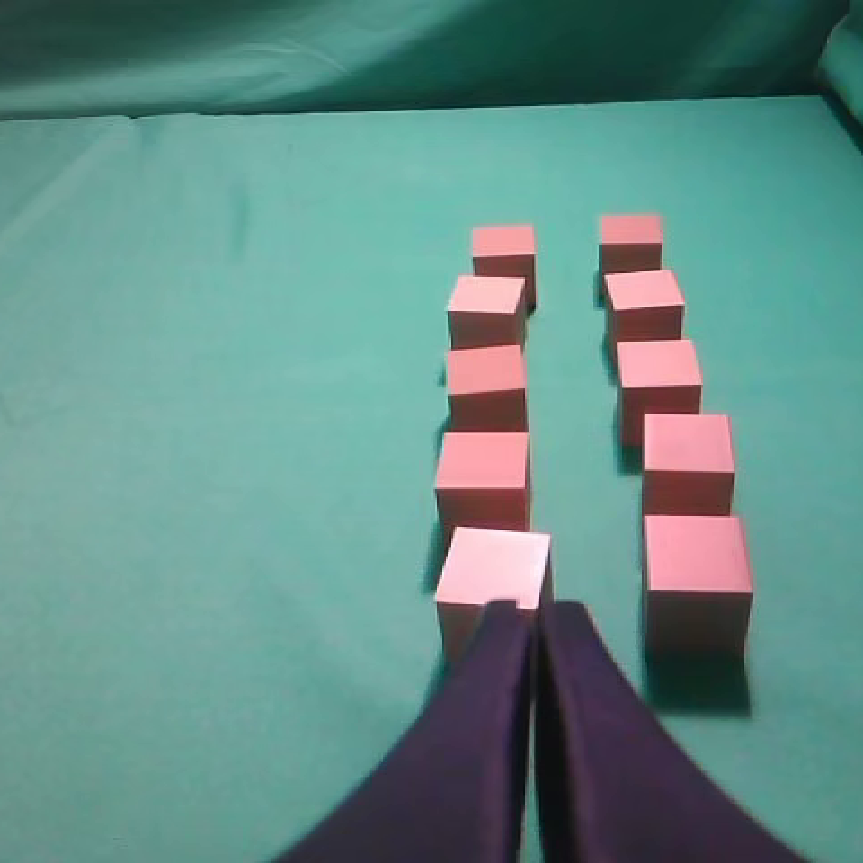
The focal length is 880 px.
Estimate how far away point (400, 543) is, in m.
0.294
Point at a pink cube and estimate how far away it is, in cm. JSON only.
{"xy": [687, 450], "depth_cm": 28.4}
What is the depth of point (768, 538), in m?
0.291
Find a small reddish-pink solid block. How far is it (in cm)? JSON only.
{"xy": [700, 585], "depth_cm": 24.2}
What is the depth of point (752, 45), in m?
0.623
